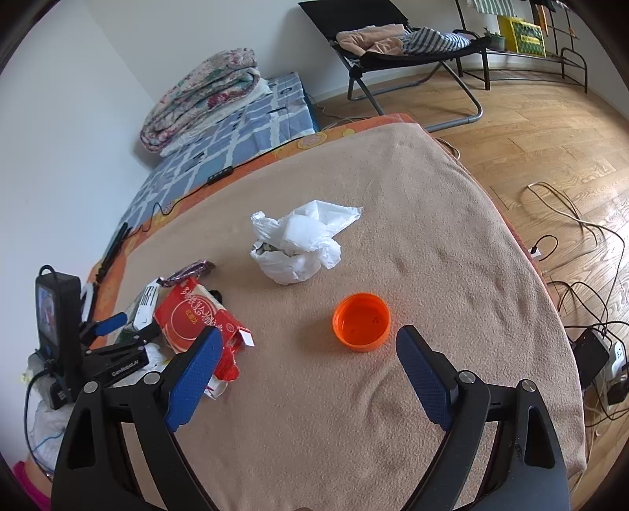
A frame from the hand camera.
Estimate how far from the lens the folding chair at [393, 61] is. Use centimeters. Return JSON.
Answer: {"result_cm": 54.7}
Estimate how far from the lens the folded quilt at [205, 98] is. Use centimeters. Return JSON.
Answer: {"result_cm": 91.4}
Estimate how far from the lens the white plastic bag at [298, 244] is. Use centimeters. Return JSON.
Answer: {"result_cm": 21.1}
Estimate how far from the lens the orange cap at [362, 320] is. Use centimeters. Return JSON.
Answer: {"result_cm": 20.2}
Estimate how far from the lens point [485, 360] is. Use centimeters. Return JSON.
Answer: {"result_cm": 14.2}
